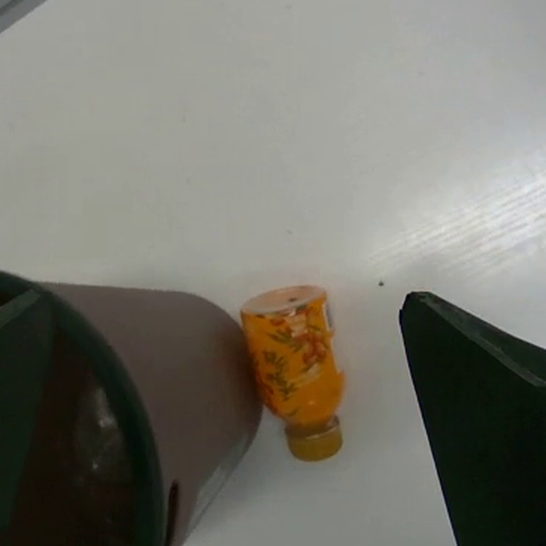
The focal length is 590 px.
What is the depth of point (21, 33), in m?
0.566
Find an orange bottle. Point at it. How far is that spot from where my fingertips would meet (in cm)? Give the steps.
Where the fingertips would meet: at (225, 306), depth ≈ 14.9 cm
Orange bottle: at (287, 322), depth ≈ 39.0 cm
Forward = object depth - fingertip depth = 39.0 - 14.9 = 24.1 cm
Right of the fingertips ≈ 3.7 cm
Down from the fingertips ≈ 4.5 cm
Distance = sqrt(forward^2 + right^2 + down^2) = sqrt(24.1^2 + 3.7^2 + 4.5^2) = 24.8 cm
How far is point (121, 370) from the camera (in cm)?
24.2
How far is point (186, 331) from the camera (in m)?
0.355
